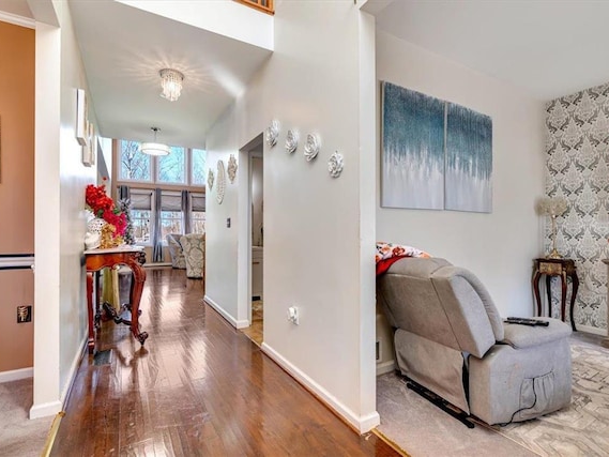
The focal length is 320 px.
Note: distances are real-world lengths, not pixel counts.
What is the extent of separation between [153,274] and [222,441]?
23.5 feet

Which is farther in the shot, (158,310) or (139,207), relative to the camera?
(139,207)

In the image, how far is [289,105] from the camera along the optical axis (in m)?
2.52

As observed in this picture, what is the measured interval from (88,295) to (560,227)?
200 inches

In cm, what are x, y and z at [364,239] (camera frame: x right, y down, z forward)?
(33, 6, 174)

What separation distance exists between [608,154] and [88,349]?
5.61 meters

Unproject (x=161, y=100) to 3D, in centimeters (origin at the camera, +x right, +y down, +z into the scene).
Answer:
(-169, -152, 377)

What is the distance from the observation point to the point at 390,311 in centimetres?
229

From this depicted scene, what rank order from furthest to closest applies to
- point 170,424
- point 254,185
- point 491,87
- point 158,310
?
point 254,185
point 158,310
point 491,87
point 170,424

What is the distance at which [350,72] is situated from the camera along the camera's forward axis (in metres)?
1.81

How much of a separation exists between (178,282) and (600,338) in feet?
22.5

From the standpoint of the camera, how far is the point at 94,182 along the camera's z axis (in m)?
4.16

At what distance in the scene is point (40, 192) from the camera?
1.85 meters

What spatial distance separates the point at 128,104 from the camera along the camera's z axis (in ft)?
12.8

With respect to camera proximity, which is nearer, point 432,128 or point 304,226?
point 304,226

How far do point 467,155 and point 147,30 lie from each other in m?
2.94

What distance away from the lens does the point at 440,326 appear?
6.14ft

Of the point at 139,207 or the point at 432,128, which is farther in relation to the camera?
the point at 139,207

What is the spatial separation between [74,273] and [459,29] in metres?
3.58

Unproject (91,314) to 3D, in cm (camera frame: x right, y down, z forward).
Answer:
(-195, 78, 293)

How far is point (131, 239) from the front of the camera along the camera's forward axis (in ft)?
28.2

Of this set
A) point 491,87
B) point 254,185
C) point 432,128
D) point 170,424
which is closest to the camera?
point 170,424

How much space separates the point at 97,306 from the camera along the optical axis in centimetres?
398
